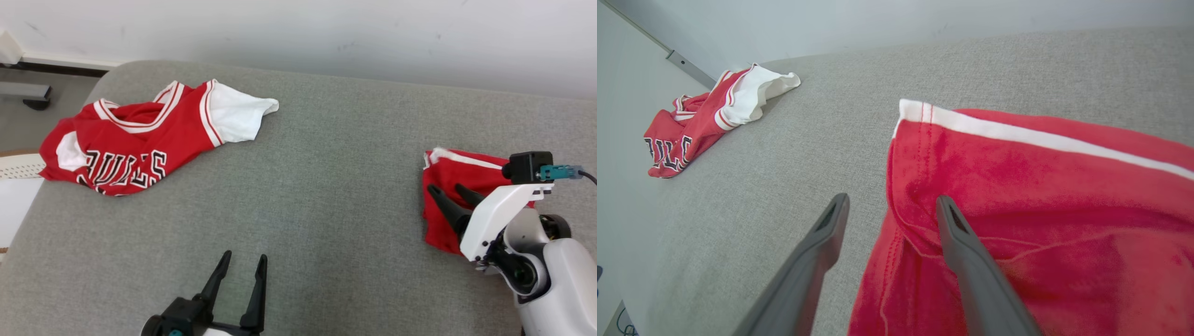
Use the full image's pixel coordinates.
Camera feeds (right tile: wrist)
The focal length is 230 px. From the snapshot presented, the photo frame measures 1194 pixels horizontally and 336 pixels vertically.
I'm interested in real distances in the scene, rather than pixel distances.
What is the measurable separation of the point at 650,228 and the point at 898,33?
582mm

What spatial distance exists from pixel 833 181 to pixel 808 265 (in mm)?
134

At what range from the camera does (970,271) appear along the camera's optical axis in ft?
0.234

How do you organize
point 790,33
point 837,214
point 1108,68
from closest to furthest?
point 837,214, point 1108,68, point 790,33

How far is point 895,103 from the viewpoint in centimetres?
22.0

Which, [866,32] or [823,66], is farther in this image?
[866,32]

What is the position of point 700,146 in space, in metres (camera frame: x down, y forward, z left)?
(-0.031, 0.327, 0.282)

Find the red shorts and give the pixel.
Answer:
(1040, 186)

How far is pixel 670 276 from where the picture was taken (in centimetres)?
24.4

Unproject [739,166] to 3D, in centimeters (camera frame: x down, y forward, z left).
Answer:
(-0.2, 27.0, 18.5)

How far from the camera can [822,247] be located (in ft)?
0.254

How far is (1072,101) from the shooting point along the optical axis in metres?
0.161

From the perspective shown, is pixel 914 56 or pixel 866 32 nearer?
pixel 914 56

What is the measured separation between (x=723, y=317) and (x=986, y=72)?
1.026 feet

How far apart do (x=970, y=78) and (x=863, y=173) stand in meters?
0.128

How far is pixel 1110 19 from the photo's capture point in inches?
13.58

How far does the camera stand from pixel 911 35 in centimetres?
52.3

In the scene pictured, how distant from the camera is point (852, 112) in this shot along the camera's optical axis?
0.237m
